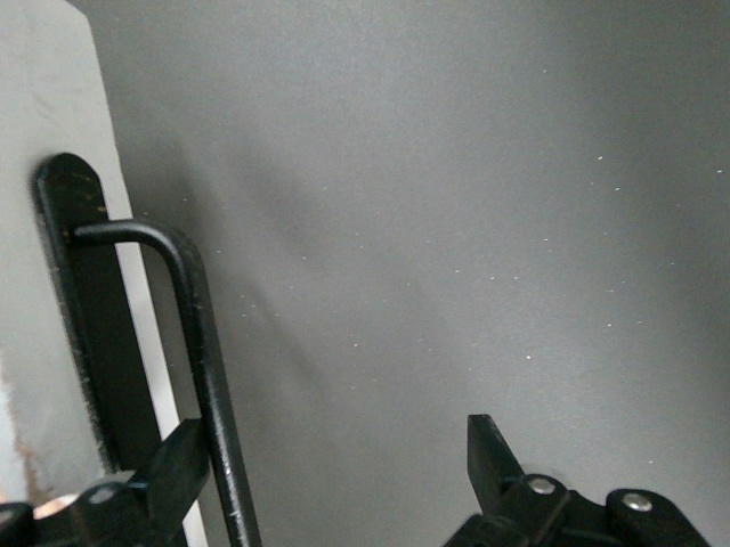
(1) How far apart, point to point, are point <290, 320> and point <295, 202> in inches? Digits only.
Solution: 3.0
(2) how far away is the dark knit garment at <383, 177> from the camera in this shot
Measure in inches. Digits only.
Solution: Not in frame
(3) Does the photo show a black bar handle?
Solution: Yes
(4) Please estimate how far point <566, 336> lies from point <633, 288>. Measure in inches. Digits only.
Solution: 2.1
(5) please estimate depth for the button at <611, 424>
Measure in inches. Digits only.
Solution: No button in view
